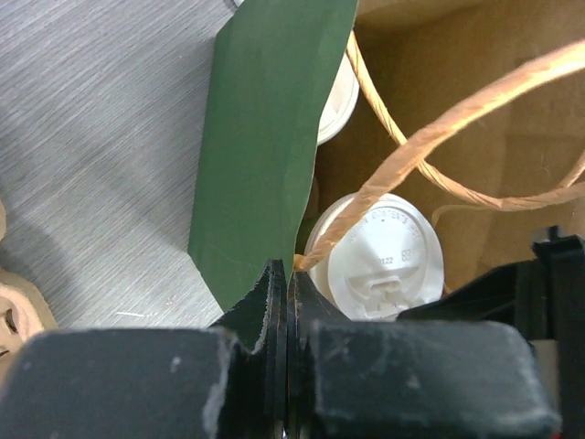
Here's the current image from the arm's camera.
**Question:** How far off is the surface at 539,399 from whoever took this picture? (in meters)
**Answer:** 0.030m

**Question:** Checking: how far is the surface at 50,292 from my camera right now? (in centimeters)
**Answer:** 31.0cm

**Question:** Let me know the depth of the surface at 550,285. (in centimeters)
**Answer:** 12.5cm

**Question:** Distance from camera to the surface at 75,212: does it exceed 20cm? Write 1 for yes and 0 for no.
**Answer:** 1

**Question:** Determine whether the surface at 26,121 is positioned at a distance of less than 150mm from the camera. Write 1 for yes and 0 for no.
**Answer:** 0

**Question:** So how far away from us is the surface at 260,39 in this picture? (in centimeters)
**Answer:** 19.1cm

